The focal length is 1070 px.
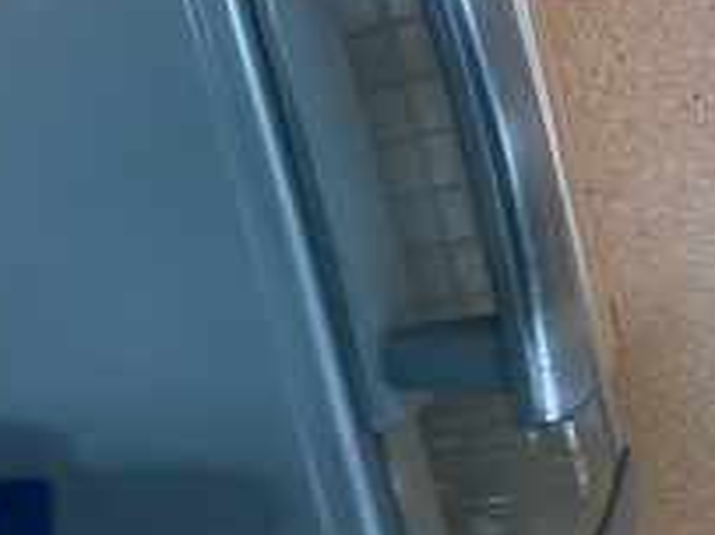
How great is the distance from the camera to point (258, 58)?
231 millimetres

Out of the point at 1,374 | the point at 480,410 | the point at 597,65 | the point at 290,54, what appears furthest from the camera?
the point at 597,65

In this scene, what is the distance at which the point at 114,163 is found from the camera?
242mm

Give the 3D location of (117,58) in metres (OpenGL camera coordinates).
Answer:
(-0.053, 0.047, -0.236)

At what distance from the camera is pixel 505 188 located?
8.30 inches

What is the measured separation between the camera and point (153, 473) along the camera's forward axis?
25.6 centimetres

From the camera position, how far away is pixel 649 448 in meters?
0.476

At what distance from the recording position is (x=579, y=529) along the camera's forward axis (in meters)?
0.334

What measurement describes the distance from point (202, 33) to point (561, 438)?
0.189m

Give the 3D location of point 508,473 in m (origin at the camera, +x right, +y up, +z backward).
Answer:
(0.049, -0.067, -0.358)

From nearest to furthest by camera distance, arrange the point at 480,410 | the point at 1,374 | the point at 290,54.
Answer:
the point at 290,54
the point at 1,374
the point at 480,410

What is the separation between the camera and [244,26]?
229 mm

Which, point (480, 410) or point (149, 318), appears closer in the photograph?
point (149, 318)

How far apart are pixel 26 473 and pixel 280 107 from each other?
0.111 meters

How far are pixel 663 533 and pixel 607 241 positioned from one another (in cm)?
13.0

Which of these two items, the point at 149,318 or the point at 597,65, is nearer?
the point at 149,318

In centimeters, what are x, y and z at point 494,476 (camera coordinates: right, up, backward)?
(4.5, -6.8, -36.0)

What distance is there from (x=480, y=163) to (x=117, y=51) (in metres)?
0.086

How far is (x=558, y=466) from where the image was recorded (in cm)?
35.2

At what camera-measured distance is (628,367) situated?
47.2 cm

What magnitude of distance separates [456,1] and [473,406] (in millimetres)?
181
